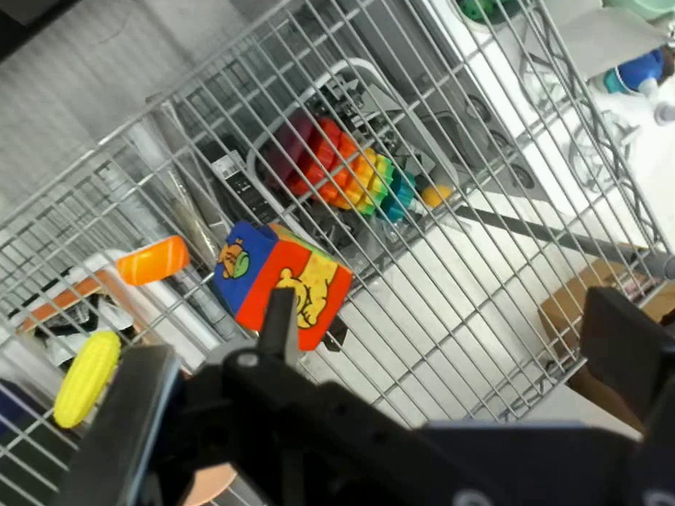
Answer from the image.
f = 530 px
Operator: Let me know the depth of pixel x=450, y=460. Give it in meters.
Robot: 0.078 m
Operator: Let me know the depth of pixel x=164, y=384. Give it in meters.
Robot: 0.106 m
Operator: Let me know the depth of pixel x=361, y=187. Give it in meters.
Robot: 0.882 m
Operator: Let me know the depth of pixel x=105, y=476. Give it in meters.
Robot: 0.085 m
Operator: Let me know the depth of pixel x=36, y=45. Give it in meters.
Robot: 1.024 m
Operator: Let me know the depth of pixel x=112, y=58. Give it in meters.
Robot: 1.074 m
